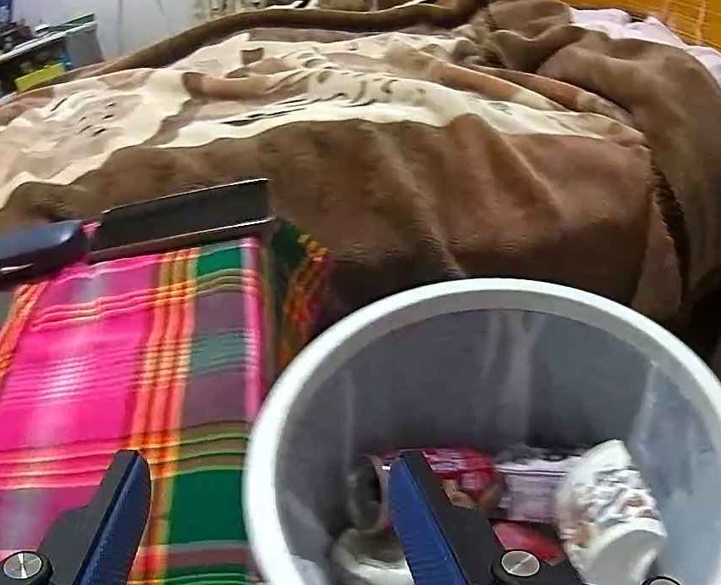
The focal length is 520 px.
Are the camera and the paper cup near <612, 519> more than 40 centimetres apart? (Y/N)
N
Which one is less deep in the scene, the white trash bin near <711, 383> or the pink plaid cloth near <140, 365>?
the white trash bin
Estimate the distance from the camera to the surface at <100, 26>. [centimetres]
around 217.5 centimetres
